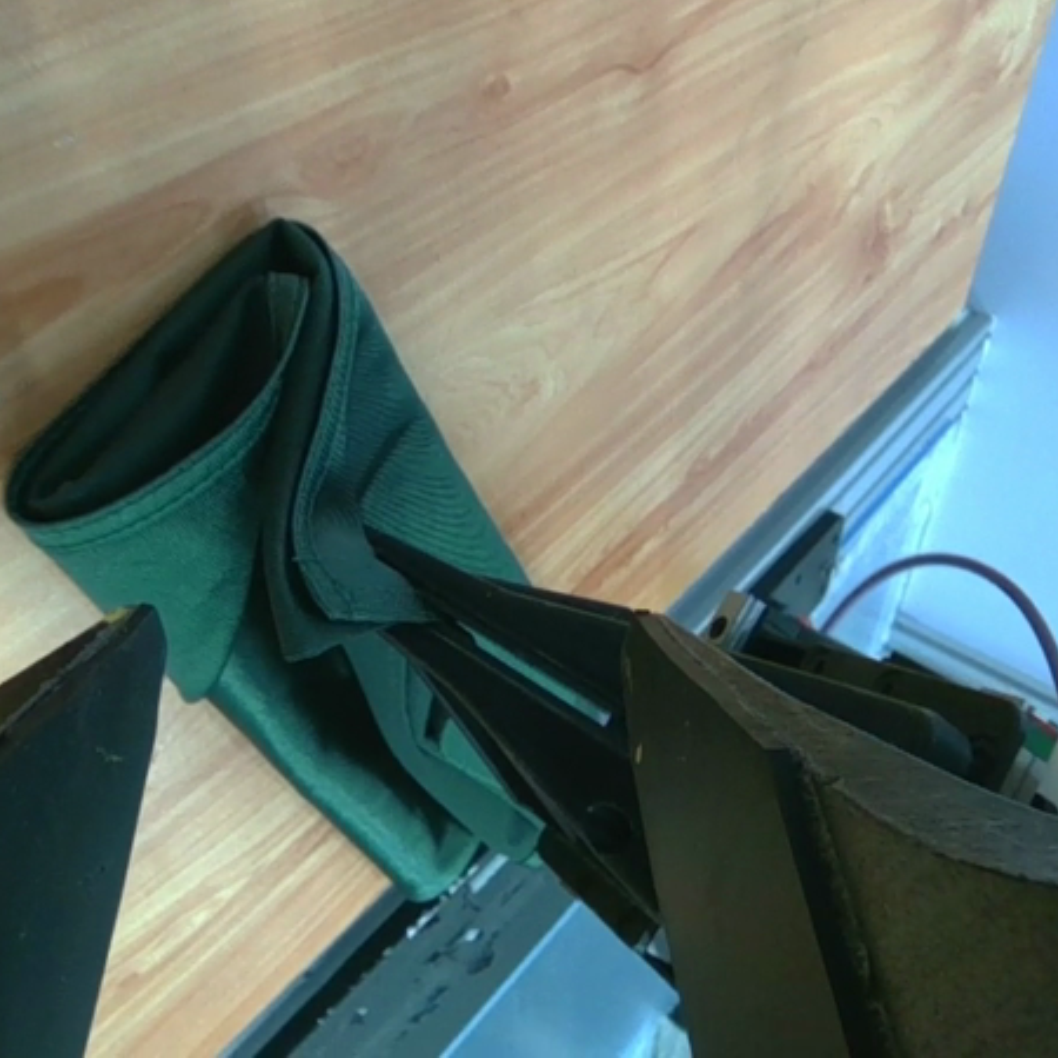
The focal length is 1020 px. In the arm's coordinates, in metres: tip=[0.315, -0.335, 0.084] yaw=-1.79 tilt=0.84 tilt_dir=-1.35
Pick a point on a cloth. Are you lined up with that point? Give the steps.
Cloth: at (248, 445)
Spot straight below the gripper: (175, 488)
Error right in the image ≈ 0.017 m
Error up in the image ≈ 0.004 m
Image right, in the arm's axes = (cos(yaw), sin(yaw)) = (cos(-1.79), sin(-1.79)) = (-0.217, -0.976)
Image up, in the arm's axes = (-sin(yaw), cos(yaw)) = (0.976, -0.217)
Move = error right × image right + error up × image up = 0.017 × (-0.217, -0.976) + 0.004 × (0.976, -0.217) = (0.000, -0.017) m
New position = tip + move = (0.315, -0.335) + (0.000, -0.017) = (0.315, -0.352) m
Length of the move = √(0.000² + (-0.017)²) = 0.017 m
Lined up (within 0.02 m)? 0.017 < 0.02, so yes
